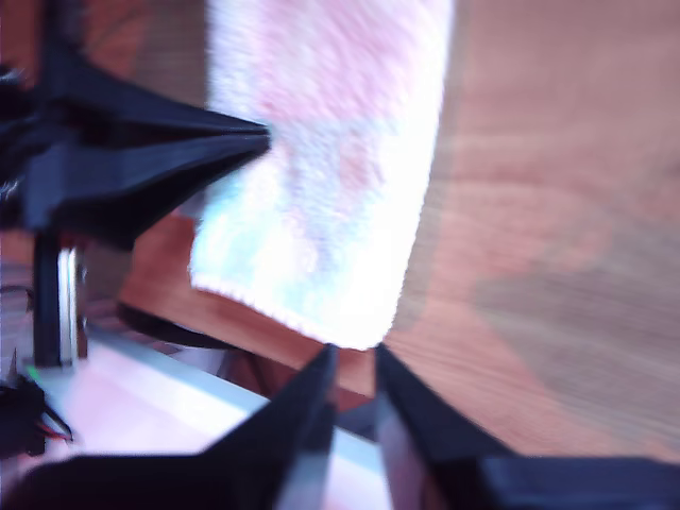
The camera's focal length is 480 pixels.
Give me the difference in range between pixel x=358, y=175 and pixel x=531, y=412, the first being farther. -> Close to 3.0 cm.
Give me the difference in range between pixel x=653, y=199 and pixel x=442, y=423, the first being farther. -> Close to 4.7 cm.
Give me the difference in range between pixel x=434, y=363 and pixel x=649, y=112, the first being farther. -> Close to 4.7 cm.
Estimate depth: pixel x=130, y=359. -> Its depth is about 31.9 cm.
Taking depth into account, what's the distance between pixel x=358, y=175 and pixel x=653, y=199? -> The distance is about 10.0 cm.
